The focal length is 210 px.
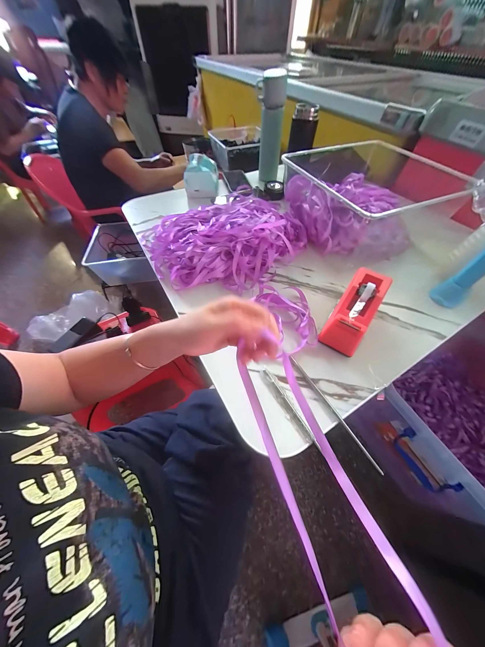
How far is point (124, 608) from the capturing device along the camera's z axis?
0.146 metres

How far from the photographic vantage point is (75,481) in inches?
7.00

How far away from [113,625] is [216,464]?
0.683ft

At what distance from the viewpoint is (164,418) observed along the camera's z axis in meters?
0.456

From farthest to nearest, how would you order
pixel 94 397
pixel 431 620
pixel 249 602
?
pixel 249 602 → pixel 94 397 → pixel 431 620

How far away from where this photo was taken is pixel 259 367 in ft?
1.106

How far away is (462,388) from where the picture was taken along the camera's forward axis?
55.6cm

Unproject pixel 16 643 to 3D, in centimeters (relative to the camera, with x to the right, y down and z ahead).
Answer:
(-12.1, 17.1, 11.3)

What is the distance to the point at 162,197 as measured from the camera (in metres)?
0.667

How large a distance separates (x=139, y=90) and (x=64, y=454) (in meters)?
1.583

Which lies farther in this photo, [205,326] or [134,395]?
[134,395]

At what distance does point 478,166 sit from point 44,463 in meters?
0.969

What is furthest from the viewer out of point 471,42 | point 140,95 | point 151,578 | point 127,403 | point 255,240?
point 471,42

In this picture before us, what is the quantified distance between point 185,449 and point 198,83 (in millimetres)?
2479

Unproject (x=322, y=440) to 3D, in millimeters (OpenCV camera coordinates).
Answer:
(82, 119, 216)

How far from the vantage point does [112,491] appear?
198 millimetres

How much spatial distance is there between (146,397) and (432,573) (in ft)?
3.429

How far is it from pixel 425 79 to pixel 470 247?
1.470 m

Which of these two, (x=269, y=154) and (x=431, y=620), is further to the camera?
(x=269, y=154)

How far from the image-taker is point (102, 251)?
3.016 feet

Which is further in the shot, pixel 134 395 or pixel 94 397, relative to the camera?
pixel 134 395

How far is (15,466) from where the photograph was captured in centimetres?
16.4

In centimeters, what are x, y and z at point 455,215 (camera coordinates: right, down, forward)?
(45.9, -23.3, 45.3)
